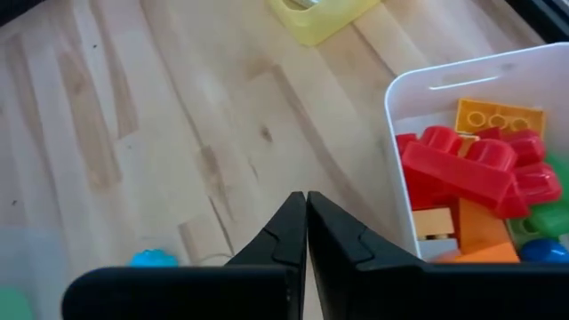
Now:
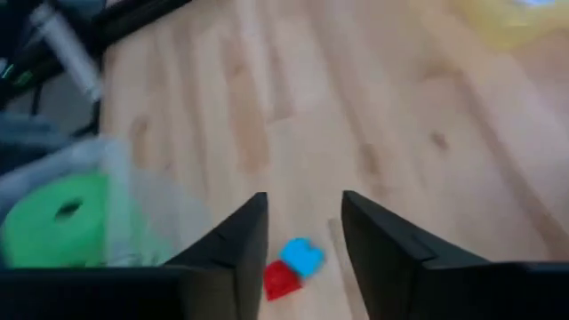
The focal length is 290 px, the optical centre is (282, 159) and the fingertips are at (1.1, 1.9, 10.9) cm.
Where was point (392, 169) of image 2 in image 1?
[229, 166]
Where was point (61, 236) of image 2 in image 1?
out of view
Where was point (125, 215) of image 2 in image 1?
out of view
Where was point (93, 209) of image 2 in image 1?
out of view
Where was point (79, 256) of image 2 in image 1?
out of view
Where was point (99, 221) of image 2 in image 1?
out of view
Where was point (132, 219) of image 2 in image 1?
out of view
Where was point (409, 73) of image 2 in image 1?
[235, 72]
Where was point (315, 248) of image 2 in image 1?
[165, 256]
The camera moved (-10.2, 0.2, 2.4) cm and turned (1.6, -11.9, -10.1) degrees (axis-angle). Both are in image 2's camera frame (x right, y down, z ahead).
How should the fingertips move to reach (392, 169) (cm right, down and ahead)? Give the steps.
Match in image 1: (229, 166)
Lens distortion: small
Without the rotation = (229, 166) rotated by (-1.6, 11.9, 10.1) degrees = (288, 170)
Disparity in x = 288 - 392 = -104 px
Pixels from centre = 288 - 282 = 6 px
Depth = (focal length · move right - pixels from centre · move ahead) / disparity = (290 · (-10.2) - 6 · 2.4) / (-104) = (-2958 - 14.4) / (-104) = -2972.4 / (-104) = 28.6 cm
Right of the camera = (x - centre x) · depth / focal length = (392 - 282) · 28.6 / 290 = 10.8 cm
Down from the camera = (y - centre y) · depth / focal length = (169 - 159) · 28.6 / 290 = 1.0 cm
Offset = (right, down, depth) - fingertips = (10.8, 1.0, 28.6) - (1.1, 1.9, 10.9) = (9.7, -0.9, 17.7) cm
Between the fingers? no
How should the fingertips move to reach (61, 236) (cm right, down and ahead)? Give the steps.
Match in image 1: out of view, so can't triangulate
Depth by eye ≈ 20.6 cm
Right of the camera ≈ -15.9 cm
Down from the camera ≈ 5.5 cm
Offset = (right, down, depth) - fingertips = (-15.9, 5.5, 20.6) - (1.1, 1.9, 10.9) = (-17.0, 3.6, 9.7) cm
Between the fingers? no
